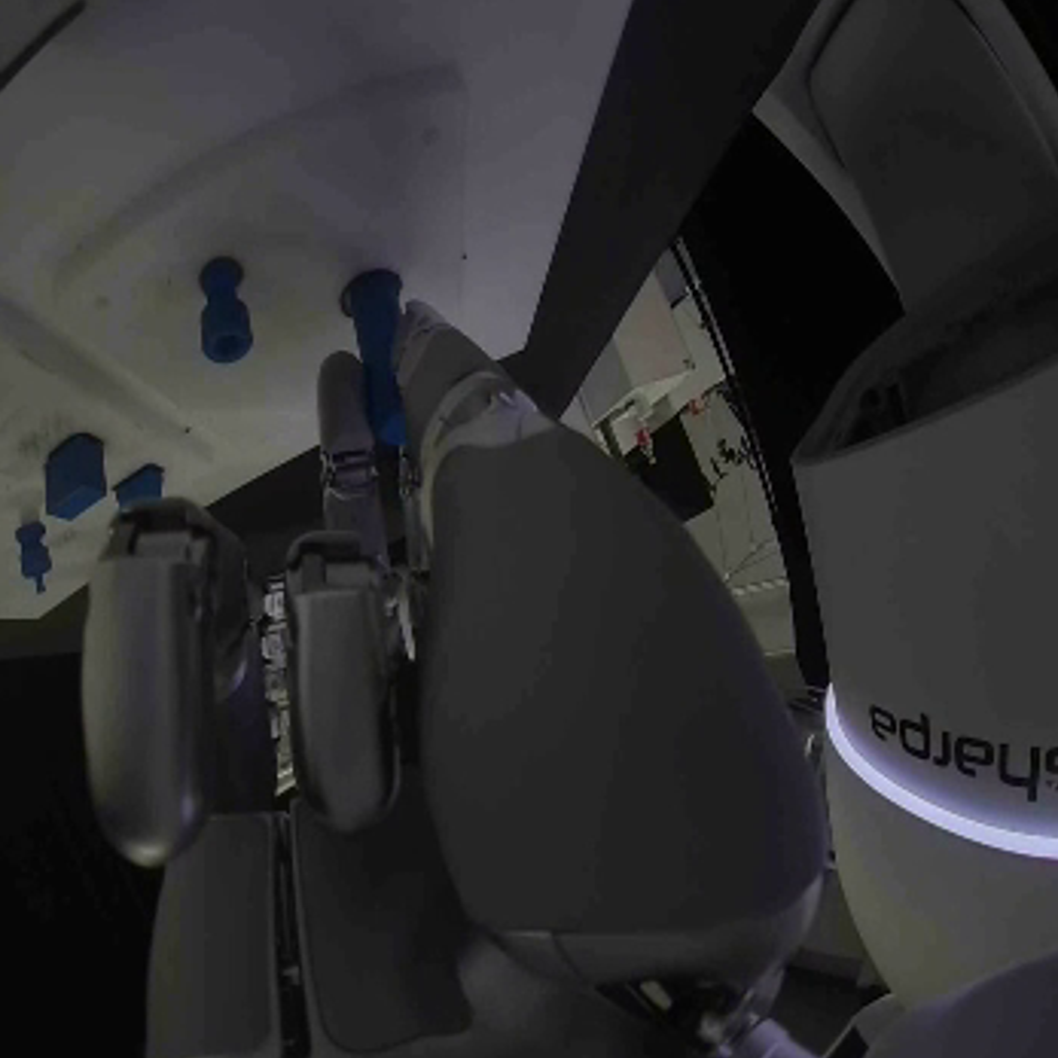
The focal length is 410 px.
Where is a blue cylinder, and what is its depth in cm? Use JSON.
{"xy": [227, 336], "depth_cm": 8.8}
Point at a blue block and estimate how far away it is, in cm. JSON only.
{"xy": [144, 483], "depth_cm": 13.3}
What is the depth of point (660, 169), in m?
0.148
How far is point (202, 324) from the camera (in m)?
0.083
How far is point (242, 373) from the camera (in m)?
0.130
